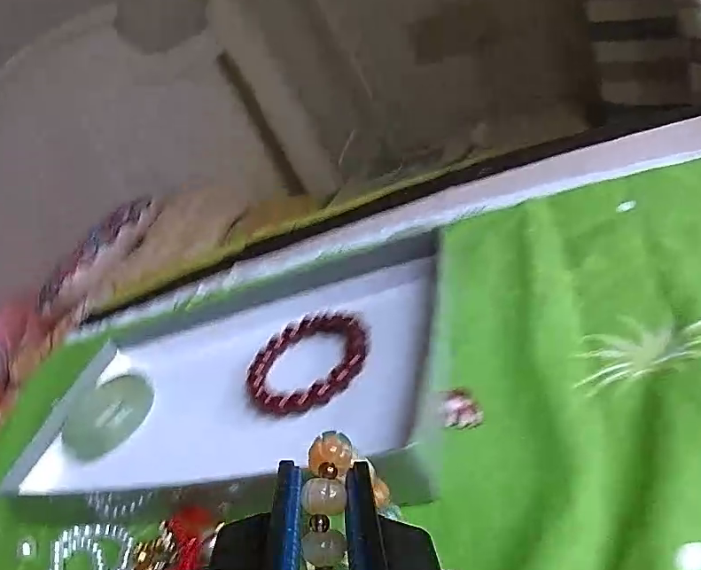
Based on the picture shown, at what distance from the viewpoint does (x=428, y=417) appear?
0.635ft

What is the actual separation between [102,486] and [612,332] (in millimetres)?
299

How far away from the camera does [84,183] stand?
135.4cm

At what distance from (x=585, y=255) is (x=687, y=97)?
51.6 cm

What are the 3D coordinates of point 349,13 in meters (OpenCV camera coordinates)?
(0.004, -0.547, 1.003)

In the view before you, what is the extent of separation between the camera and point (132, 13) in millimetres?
1087

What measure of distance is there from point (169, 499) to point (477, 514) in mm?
138

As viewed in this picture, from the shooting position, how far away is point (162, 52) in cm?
110.7

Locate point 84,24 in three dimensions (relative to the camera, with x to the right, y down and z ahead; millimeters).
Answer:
(-619, -645, 1094)

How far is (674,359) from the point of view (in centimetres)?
19.1

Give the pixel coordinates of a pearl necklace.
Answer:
[86, 564]

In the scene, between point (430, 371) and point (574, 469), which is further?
point (430, 371)

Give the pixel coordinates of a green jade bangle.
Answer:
(108, 417)

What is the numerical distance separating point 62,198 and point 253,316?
1301 millimetres

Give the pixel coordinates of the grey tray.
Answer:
(228, 462)

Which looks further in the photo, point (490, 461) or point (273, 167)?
point (273, 167)

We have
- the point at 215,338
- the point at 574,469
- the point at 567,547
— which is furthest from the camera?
the point at 215,338

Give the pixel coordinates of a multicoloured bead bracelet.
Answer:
(325, 515)

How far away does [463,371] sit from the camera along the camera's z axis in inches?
9.81

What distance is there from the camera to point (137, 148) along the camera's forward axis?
1257mm

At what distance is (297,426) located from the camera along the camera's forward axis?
265mm

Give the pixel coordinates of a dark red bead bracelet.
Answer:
[309, 353]
